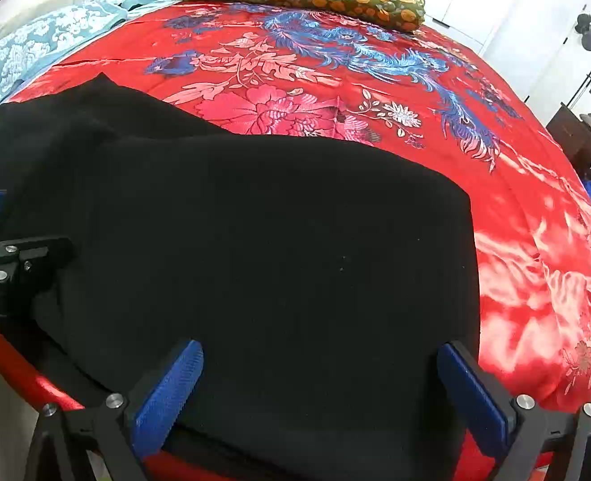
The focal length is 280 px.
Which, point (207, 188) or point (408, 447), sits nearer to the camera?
point (408, 447)

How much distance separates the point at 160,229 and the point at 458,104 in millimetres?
464

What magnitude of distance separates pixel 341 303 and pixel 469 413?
2.57 inches

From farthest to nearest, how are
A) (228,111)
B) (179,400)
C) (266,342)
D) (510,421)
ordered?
1. (228,111)
2. (266,342)
3. (179,400)
4. (510,421)

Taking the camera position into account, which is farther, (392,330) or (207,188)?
(207,188)

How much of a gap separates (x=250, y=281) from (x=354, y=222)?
0.05m

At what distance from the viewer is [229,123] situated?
21.1 cm

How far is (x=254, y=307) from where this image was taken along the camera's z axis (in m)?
0.11

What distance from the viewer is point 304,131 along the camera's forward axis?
21.8 cm

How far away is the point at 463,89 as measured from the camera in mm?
422

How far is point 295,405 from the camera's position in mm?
89

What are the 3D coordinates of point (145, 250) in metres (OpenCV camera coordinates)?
(-0.071, 0.003, 0.117)

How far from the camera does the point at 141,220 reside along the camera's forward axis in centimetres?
12.4

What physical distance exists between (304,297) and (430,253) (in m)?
0.06

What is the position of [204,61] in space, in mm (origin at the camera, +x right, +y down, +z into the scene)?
(-134, -253, 314)

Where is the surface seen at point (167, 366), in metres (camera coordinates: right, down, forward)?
(-0.044, 0.041, 0.079)

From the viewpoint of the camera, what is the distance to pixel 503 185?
0.25m

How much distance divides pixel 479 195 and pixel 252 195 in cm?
21.9

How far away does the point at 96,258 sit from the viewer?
0.379ft

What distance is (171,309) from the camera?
0.10 metres

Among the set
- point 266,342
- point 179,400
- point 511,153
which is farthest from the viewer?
point 511,153

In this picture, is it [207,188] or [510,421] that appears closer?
[510,421]

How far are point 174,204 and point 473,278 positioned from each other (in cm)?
15.2
